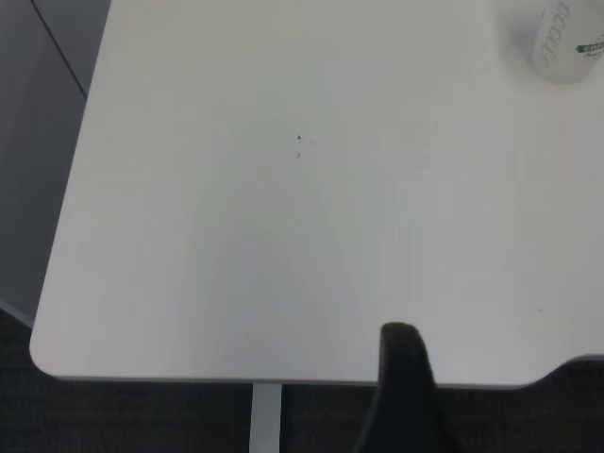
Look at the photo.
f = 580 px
Estimate the distance from the camera to point (457, 53). (in meters)
About 0.596 metres.
Is point (18, 74) more distant from the camera than 0.35 metres?
yep
What is the depth value of point (41, 200), in meters?
Close to 0.965 metres.
Determine the additional camera distance of point (37, 181) over point (262, 71). (in meters)
Close to 0.356 metres.
Report the point-to-point distance between point (457, 53) and point (41, 200). (in meters)
The distance is about 0.712 metres.
Along the viewing direction, how far away is point (103, 81), in meters?
Close to 0.592 metres.
how far point (262, 71) from point (103, 81)
(in meters)
0.162 metres or so.
